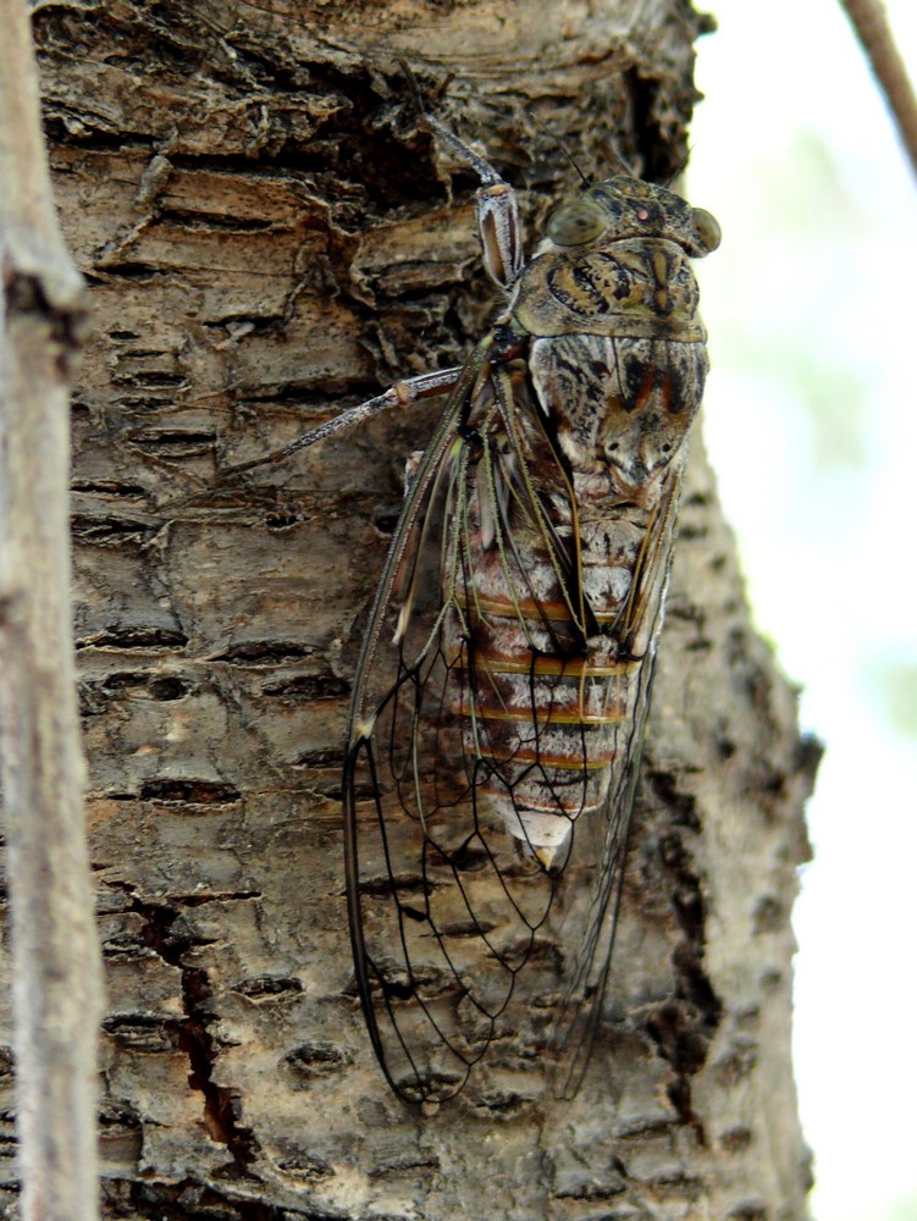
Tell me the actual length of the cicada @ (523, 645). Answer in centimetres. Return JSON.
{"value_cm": 3.8}
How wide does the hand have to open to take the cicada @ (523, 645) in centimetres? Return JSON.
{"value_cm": 1.1}
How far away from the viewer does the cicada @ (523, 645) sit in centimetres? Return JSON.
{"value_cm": 8.2}
